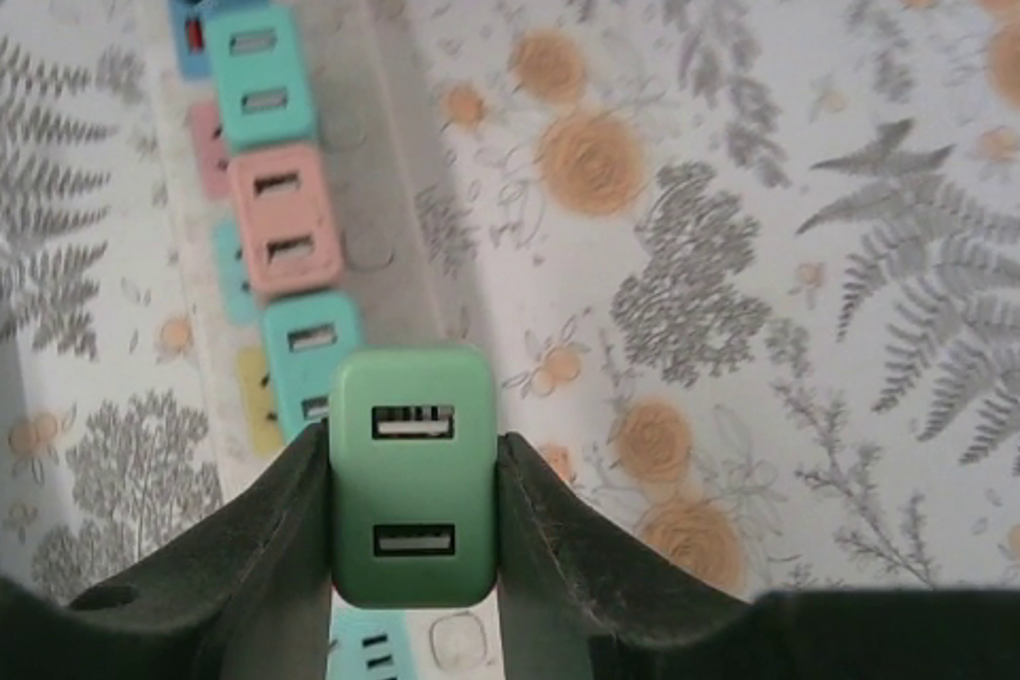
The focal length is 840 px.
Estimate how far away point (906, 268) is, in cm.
32.0
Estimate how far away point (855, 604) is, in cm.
3.6
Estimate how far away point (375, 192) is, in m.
0.273
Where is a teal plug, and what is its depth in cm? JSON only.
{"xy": [411, 413], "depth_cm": 12.8}
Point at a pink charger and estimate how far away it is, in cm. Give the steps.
Location: (283, 207)
Opposite edges: (271, 147), (300, 291)
Apparent size = √((300 − 271)² + (291 − 147)²) = 147 px
Physical size ≈ 4.0 cm
Distance from the camera = focal length × physical size / apparent size = 840 × 4.0 / 147 = 22.9 cm
